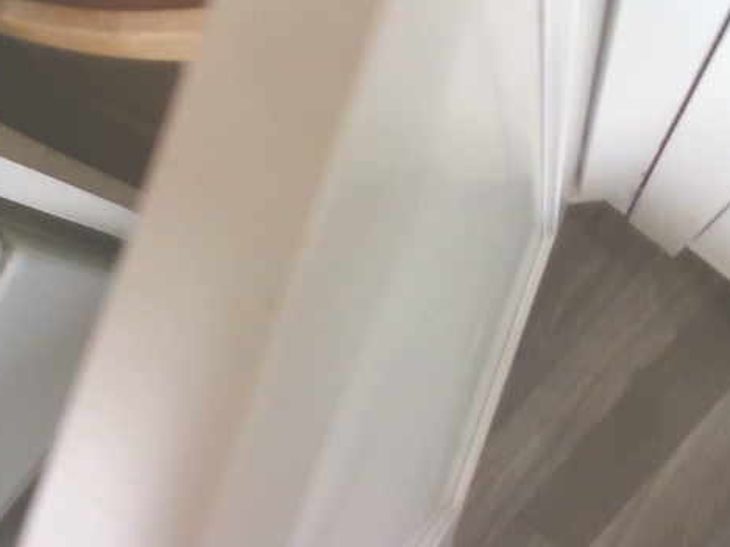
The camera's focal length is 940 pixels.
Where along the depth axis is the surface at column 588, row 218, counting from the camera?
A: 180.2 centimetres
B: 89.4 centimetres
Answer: B
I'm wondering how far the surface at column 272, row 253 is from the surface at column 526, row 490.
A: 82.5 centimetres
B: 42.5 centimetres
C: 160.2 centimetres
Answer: A
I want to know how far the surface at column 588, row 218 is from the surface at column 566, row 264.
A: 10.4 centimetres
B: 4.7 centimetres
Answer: B
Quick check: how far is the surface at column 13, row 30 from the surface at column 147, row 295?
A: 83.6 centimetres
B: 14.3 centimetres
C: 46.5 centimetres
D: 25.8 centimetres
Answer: C
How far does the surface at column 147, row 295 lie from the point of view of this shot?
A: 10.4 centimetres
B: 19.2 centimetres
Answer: A
